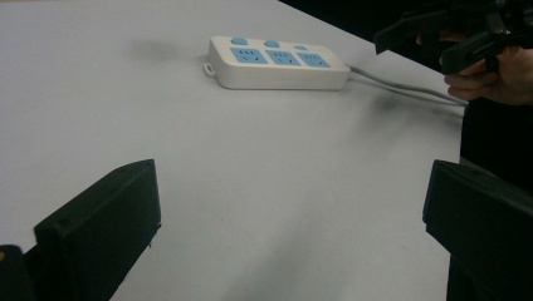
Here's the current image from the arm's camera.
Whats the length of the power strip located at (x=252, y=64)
16.8 cm
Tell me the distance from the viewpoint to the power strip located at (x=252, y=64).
27.9 cm
